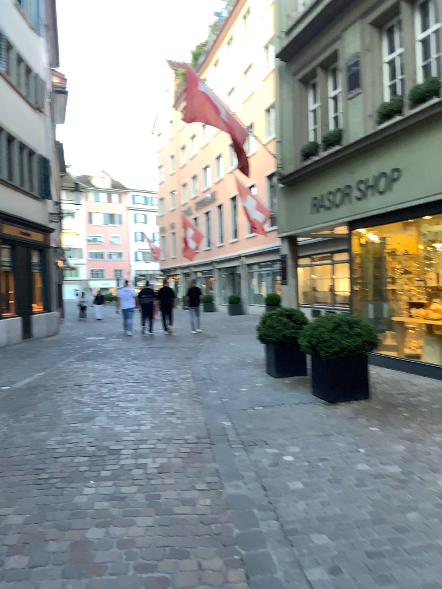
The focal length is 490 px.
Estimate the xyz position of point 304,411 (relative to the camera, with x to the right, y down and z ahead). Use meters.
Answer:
(0.84, 1.24, 4.93)

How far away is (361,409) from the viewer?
500cm

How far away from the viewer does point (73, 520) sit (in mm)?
2754

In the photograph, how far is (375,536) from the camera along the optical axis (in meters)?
2.58

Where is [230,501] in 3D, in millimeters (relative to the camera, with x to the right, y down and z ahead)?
(63, 1320, 3035)

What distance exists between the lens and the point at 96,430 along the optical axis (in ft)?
14.4

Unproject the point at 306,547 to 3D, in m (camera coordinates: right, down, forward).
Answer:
(0.44, 1.32, 2.50)

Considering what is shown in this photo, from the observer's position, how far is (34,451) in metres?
3.90

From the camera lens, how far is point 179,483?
330cm

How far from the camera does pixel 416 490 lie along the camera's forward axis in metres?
3.12

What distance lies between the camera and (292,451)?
12.8 feet

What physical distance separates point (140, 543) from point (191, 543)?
260 millimetres

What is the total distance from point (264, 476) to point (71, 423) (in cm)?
206

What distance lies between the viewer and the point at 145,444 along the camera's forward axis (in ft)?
13.3
